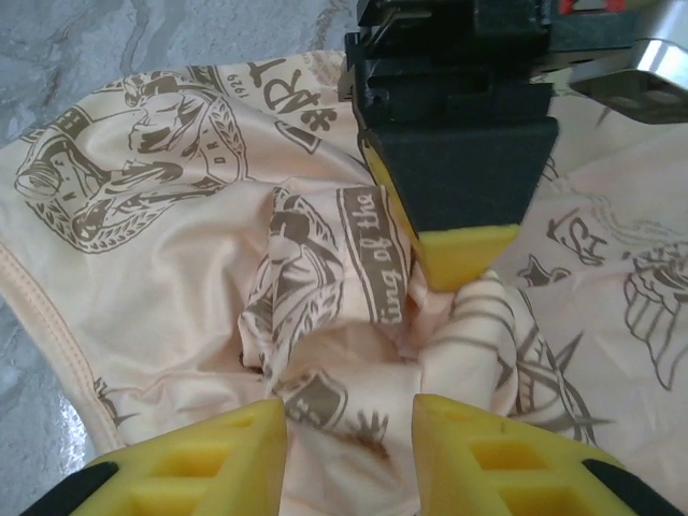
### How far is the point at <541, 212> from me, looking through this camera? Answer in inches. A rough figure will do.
10 in

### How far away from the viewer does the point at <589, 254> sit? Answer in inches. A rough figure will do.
10 in

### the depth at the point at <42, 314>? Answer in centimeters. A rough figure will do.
18 cm

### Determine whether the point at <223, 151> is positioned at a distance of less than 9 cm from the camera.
No

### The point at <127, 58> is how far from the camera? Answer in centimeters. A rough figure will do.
25 cm

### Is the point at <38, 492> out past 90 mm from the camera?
Yes

